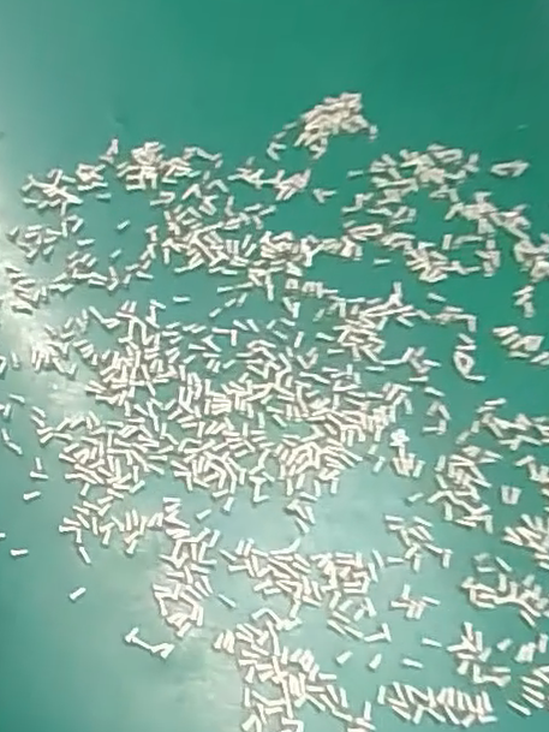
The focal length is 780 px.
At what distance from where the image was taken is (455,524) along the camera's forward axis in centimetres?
19.5

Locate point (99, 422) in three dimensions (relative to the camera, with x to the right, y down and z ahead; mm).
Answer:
(-45, 14, 196)

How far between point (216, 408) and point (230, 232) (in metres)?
0.054

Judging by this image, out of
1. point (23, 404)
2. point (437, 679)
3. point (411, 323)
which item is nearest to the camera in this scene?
point (437, 679)

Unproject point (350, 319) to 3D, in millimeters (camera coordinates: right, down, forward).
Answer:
(19, -12, 219)

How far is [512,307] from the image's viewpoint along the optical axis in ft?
0.745

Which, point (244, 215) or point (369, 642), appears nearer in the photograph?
point (369, 642)

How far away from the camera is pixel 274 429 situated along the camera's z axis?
0.201m

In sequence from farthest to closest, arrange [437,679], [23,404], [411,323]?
[411,323]
[23,404]
[437,679]

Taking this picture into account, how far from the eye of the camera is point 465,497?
198 millimetres

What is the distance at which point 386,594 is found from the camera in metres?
0.184

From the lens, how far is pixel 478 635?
18.1 centimetres

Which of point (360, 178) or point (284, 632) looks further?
point (360, 178)

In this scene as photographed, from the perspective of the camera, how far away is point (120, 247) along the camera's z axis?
224mm

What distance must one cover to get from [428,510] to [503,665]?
40mm

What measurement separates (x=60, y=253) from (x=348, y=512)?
0.107 m

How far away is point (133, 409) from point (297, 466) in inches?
1.74

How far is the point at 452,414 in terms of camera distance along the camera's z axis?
209 millimetres

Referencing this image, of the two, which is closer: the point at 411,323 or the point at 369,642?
the point at 369,642

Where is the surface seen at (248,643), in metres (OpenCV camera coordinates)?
(-0.006, 0.064, 0.174)

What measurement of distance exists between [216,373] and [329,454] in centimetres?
3.6

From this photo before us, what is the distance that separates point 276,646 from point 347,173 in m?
0.138

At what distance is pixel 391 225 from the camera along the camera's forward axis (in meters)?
0.236
